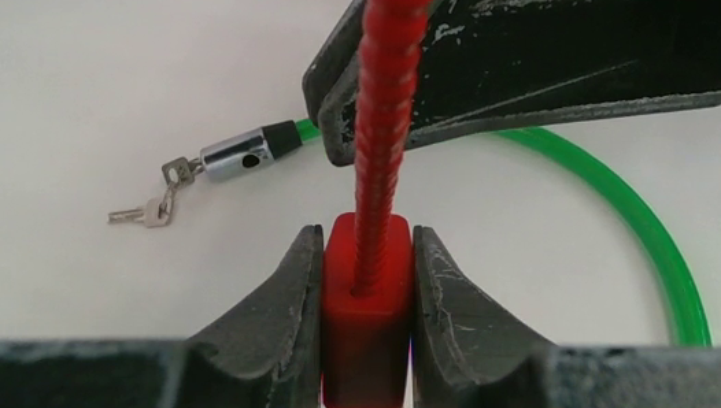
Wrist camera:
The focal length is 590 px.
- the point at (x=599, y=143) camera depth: 32.9 cm
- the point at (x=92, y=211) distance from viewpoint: 36.2 cm
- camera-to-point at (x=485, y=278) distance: 29.4 cm
